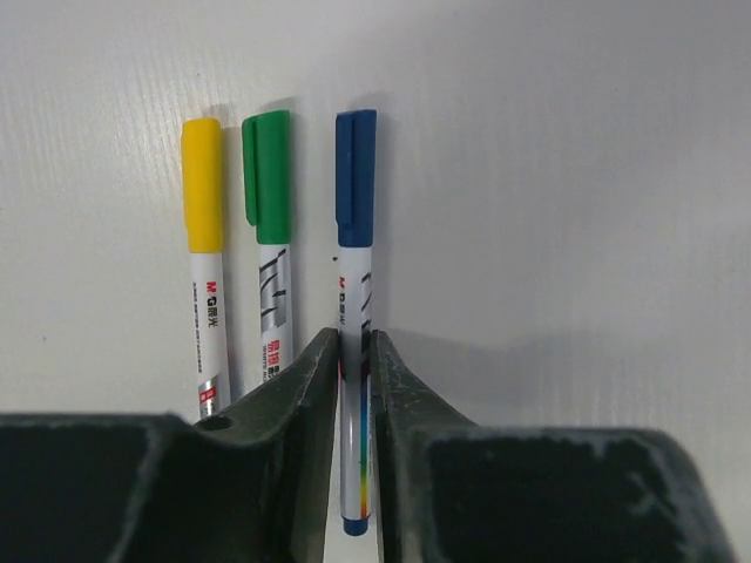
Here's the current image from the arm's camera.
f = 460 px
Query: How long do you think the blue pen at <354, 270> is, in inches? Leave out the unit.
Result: 5.5
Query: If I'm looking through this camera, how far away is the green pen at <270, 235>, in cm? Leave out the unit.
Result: 14.4
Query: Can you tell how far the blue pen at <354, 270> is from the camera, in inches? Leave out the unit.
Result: 5.6
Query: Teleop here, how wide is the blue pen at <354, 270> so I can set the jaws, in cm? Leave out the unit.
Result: 1.0
